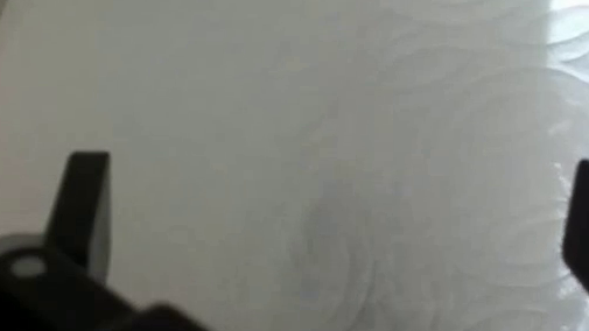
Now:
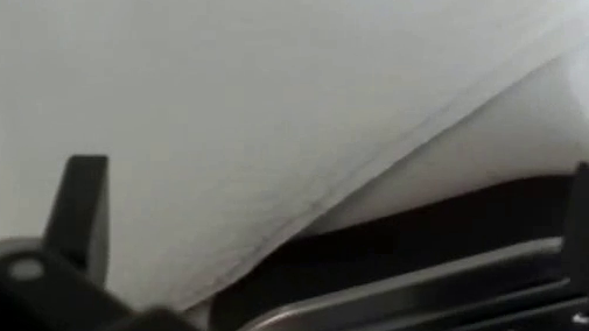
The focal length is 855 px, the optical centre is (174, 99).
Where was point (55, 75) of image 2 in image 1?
out of view
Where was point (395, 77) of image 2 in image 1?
[277, 46]
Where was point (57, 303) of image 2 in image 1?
on the gripper
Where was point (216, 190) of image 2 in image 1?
[3, 125]
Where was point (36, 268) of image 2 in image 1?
on the gripper
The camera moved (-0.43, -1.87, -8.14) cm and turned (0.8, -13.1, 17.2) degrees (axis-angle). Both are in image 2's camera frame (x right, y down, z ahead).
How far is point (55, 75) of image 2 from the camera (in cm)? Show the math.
In image 1: out of view, so can't triangulate
Estimated depth ~ 31.7 cm
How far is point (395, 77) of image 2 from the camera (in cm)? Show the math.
In image 1: (277, 46)
Lens distortion: small
With the camera's turn undone = (277, 46) rotated by (-0.8, 13.1, -17.2) degrees = (461, -4)
Disparity in y = -4 - 77 = -81 px
Pixels from centre = -4 - 99 = -103 px
Depth = (focal length * move down - pixels from centre * move ahead) / disparity = (855 * (-1.87) - (-103) * (-8.14)) / (-81) = (-1598.85 - 838.42) / (-81) = -2437.27 / (-81) = 30.1 cm
